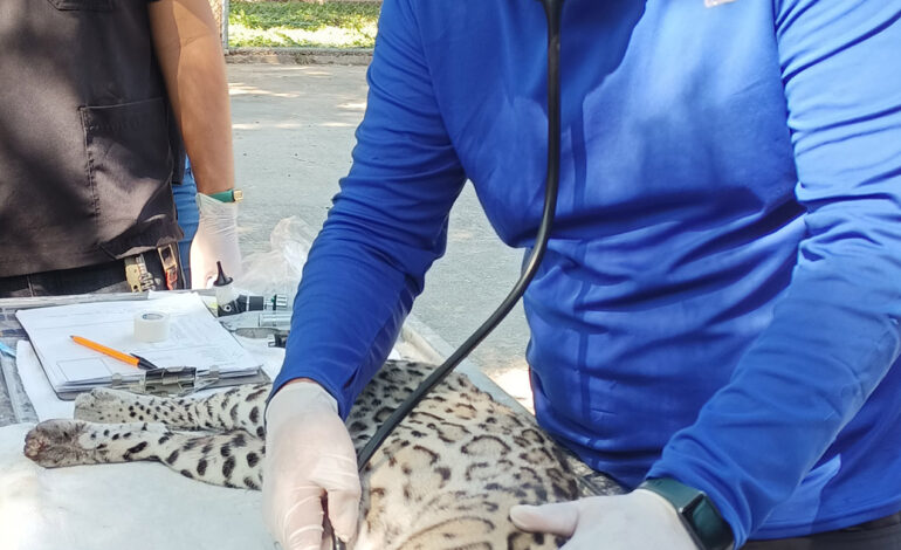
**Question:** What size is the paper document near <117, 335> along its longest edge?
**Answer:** 28 centimetres.

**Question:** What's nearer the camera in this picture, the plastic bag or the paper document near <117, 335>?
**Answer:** The paper document.

